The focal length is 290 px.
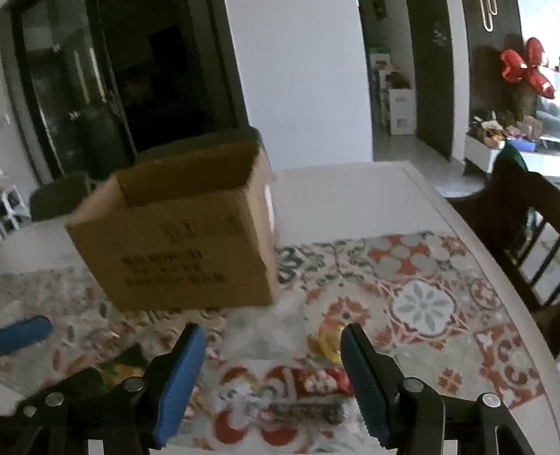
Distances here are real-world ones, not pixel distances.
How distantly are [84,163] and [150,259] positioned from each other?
179.4 centimetres

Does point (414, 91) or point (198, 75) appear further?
point (414, 91)

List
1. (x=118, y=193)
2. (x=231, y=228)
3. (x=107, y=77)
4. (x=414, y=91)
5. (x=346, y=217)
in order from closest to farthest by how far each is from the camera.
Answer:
(x=231, y=228)
(x=118, y=193)
(x=346, y=217)
(x=107, y=77)
(x=414, y=91)

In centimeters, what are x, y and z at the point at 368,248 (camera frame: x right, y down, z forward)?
(12.3, 2.8, 38.4)

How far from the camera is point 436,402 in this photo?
62 mm

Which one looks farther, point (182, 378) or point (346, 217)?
point (346, 217)

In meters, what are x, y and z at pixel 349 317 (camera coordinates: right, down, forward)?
(0.075, 0.095, 0.291)

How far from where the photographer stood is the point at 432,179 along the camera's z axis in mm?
2173

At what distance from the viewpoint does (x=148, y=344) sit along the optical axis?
29.2cm

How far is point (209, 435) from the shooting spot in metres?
0.196

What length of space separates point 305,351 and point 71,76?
194.3cm

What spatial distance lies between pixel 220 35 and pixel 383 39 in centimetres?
325.5

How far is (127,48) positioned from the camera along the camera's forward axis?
47.99 inches

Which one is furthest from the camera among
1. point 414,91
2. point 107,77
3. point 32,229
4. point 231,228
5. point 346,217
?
point 414,91

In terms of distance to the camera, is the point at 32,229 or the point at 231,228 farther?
the point at 32,229

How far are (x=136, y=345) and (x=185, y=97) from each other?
1491 millimetres

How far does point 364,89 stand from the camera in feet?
4.031

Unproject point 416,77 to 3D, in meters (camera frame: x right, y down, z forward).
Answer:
(1.578, -1.772, 2.730)

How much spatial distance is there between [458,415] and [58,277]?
2.084ft

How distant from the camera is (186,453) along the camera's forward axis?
0.181m

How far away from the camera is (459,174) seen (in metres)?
2.188

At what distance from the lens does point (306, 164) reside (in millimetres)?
1450

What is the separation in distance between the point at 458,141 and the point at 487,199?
7.077 ft
